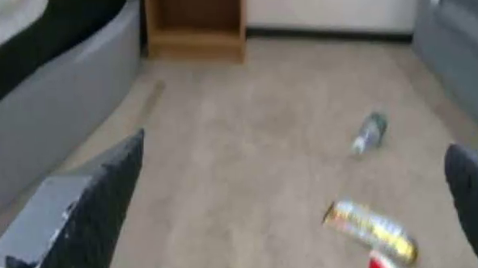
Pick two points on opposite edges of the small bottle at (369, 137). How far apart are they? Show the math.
Actual size ~ 11.8 cm
Edges: (361, 153), (381, 114)
Apparent size = sqrt((381 - 361)**2 + (153 - 114)**2) = 44 px
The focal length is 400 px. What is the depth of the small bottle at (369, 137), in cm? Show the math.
Depth = focal length * actual size / apparent size = 400 * 11.8 / 44 = 107.3 cm
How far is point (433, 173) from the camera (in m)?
1.060
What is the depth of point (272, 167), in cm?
104.9
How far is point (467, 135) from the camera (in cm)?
124.4
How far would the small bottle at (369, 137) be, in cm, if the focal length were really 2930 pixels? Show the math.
Depth = focal length * actual size / apparent size = 2930 * 11.8 / 44 = 785.8 cm
